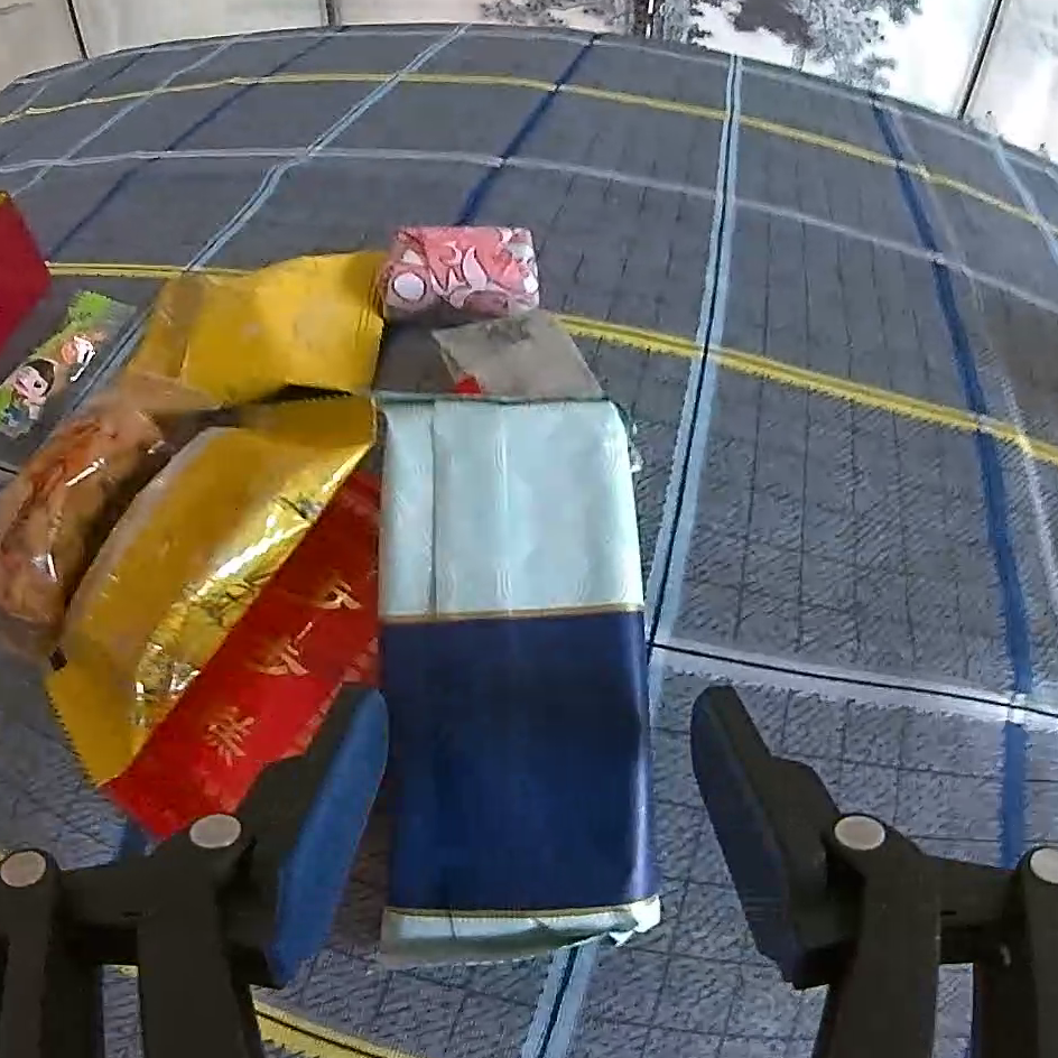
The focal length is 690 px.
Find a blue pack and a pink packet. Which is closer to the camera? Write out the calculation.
Blue pack: at (516, 637), depth ≈ 13.3 cm
Pink packet: at (465, 272), depth ≈ 20.8 cm
Depths: 13.3 < 20.8
Closer: blue pack
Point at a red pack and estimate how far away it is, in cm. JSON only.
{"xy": [258, 704], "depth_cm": 14.0}
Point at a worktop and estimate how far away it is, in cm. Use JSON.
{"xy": [885, 368], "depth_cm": 22.3}
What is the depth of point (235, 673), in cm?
14.3
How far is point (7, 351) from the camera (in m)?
0.225
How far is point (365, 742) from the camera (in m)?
0.101
